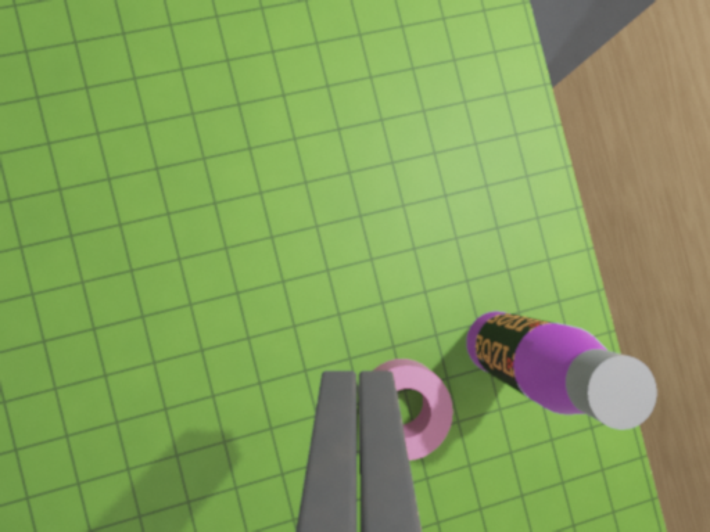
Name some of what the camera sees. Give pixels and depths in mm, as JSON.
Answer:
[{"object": "bottle", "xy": [562, 369], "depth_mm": 152}]

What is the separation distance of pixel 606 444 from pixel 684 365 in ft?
1.582

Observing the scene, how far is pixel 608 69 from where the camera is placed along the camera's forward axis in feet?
1.841

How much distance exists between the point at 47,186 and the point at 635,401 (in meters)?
0.348

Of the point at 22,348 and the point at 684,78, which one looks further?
the point at 684,78

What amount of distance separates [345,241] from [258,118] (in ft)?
0.346

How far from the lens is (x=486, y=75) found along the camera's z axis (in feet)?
0.808

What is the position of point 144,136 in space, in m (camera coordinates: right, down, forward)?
(-0.143, -0.088, 0.227)

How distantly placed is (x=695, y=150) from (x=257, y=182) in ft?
1.973

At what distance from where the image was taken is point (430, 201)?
24.0 centimetres

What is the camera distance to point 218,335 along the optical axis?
0.744 ft

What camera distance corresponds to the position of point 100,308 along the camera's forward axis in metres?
0.222

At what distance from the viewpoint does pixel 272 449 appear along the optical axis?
22.7 centimetres

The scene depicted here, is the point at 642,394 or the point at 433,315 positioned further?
the point at 433,315

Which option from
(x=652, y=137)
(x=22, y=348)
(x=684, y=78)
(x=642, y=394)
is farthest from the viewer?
(x=652, y=137)

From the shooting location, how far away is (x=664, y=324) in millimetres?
574

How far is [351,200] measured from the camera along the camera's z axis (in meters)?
0.236

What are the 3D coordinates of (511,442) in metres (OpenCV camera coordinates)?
(0.112, 0.127, 0.240)
